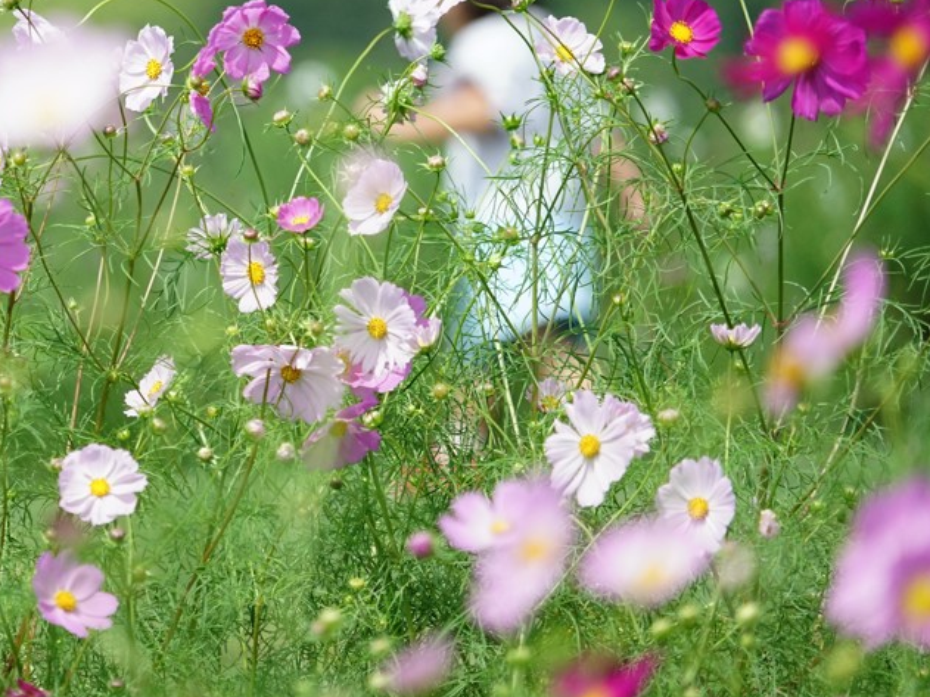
Edge to edge, how wide is the deep pink cosmos flower at (805, 58) in meters? Return JSON.
Answer: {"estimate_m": 0.08}
Looking at this picture, how long is the pale pink cosmos flower at (643, 563) in meters? Return JSON.
Answer: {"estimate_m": 0.08}
What's the camera's distance to the pale pink cosmos flower at (643, 563) in meters? Return JSON.
Answer: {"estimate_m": 1.34}
Can you tell how far the deep pink cosmos flower at (805, 58) is from the camera in meters? Return JSON.
Answer: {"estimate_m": 1.52}
